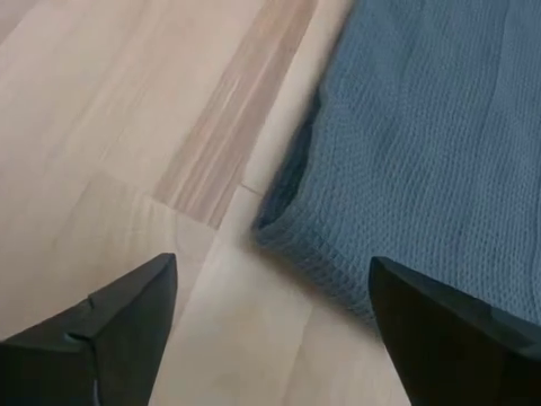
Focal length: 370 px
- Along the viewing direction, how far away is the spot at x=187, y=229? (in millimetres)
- 131 millimetres
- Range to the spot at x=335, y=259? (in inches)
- 5.7 inches
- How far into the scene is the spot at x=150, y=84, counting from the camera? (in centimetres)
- 13.7 centimetres
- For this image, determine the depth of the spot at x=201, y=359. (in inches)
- 4.8 inches
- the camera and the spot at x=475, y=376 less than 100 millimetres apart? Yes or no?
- Yes
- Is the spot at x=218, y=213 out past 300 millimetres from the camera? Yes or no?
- No
